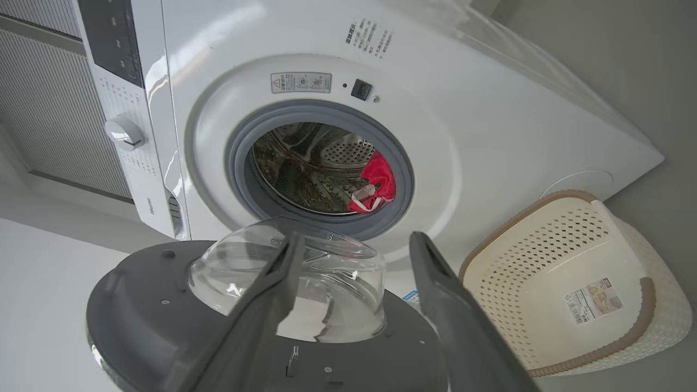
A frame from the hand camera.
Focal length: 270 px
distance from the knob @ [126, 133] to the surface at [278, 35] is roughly 290 millimeters
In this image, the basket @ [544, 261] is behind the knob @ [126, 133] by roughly 121 millimeters.
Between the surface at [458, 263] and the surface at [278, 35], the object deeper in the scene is the surface at [458, 263].
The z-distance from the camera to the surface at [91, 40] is 324 millimeters.
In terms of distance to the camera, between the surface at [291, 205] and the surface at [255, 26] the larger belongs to the surface at [291, 205].
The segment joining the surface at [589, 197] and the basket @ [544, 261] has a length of 211 millimeters.
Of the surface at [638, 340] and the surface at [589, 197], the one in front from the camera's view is the surface at [638, 340].
